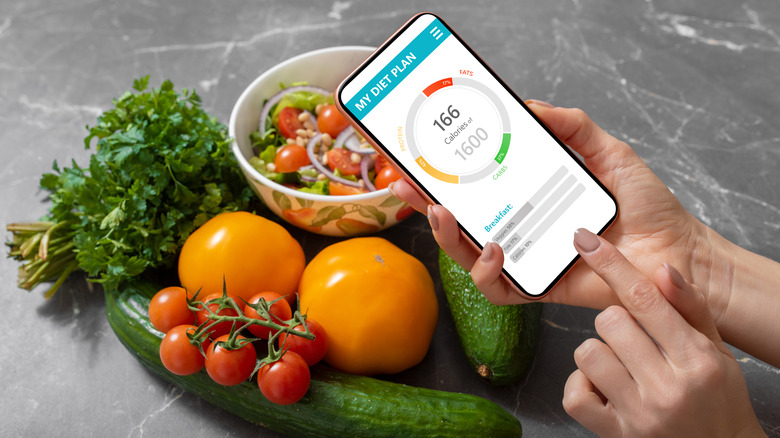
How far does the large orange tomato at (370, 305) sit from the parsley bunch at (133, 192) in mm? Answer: about 164mm
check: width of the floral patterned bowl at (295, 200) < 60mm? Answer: no
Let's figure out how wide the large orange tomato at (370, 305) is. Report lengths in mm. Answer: about 89mm
